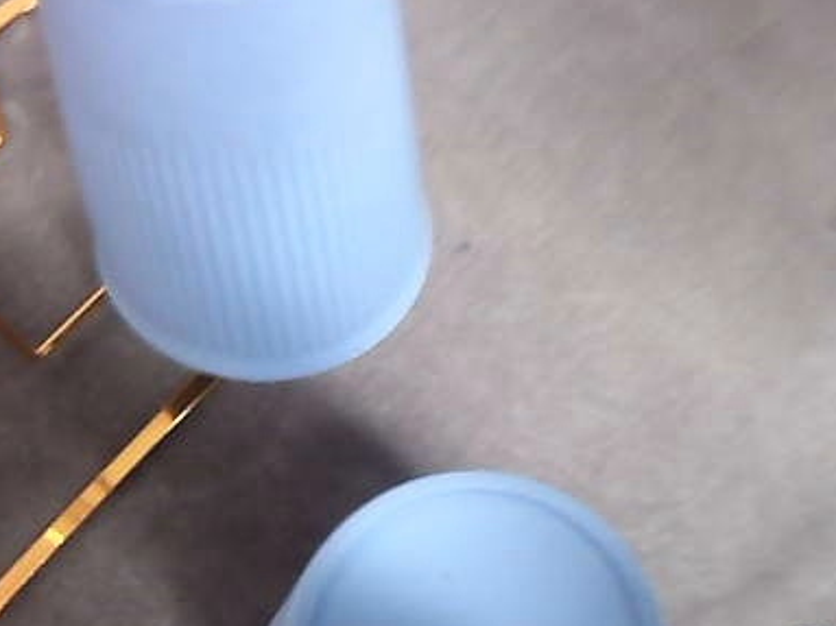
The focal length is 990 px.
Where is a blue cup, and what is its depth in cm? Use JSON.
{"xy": [228, 40], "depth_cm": 15.8}
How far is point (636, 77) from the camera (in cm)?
33.9
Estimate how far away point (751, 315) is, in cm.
31.6
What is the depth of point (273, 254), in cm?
20.4
